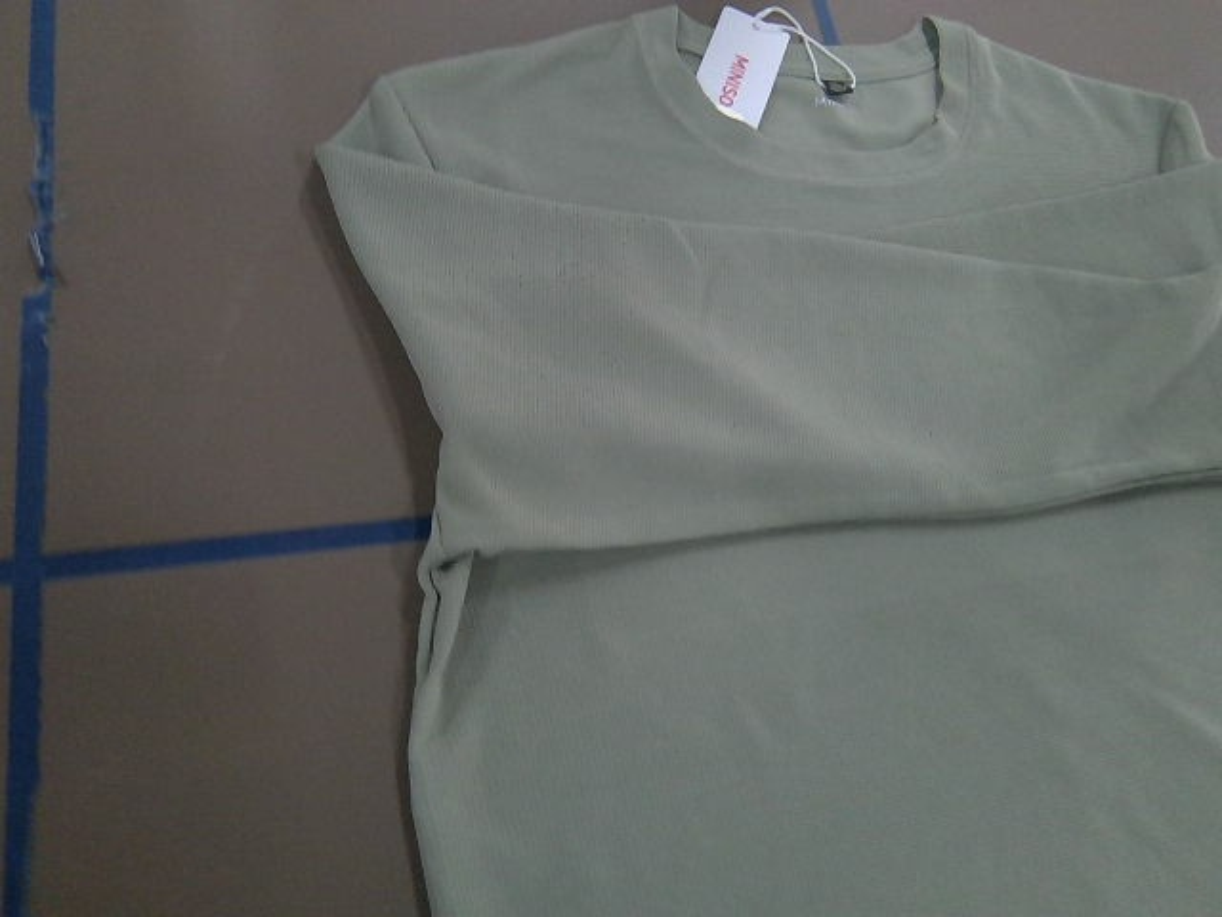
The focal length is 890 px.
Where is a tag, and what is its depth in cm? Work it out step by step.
Pixel: (739, 65)
Opposite edges: (705, 51), (773, 80)
Size in pixels = √((773 − 705)² + (80 − 51)²) = 74 px
Real size ≈ 4.0 cm
Distance from the camera = focal length × real size / size in pixels = 890 × 4.0 / 74 = 48.1 cm
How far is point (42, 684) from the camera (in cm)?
30.2
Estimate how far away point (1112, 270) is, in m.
0.499
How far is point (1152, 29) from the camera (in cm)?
58.7
